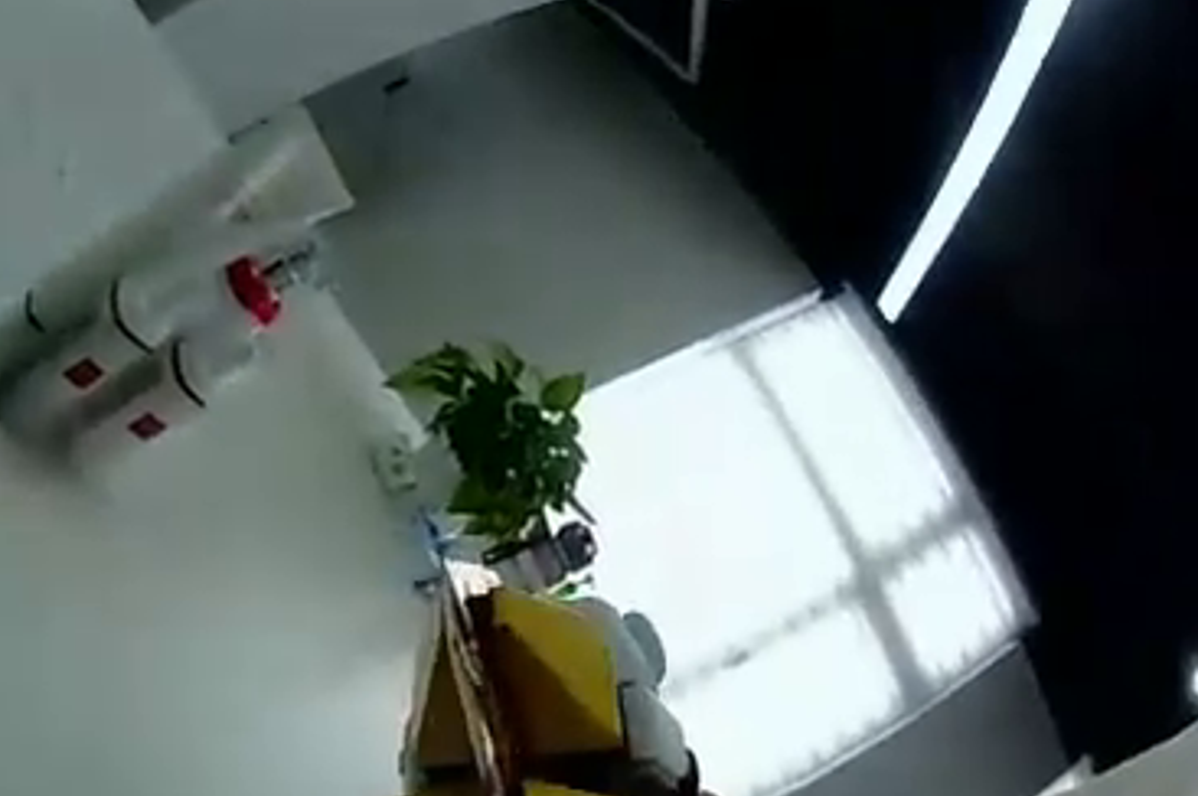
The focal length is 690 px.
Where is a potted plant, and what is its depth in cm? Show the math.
Location: (507, 422)
Edge pixels: (475, 357), (546, 515)
Size in the image = √((546 - 475)² + (515 - 357)²) = 173 px
Physical size ≈ 30.2 cm
Depth = focal length × physical size / size in the image = 690 × 30.2 / 173 = 120.5 cm
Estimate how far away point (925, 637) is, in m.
2.339
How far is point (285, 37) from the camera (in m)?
2.241
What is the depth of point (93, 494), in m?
0.312
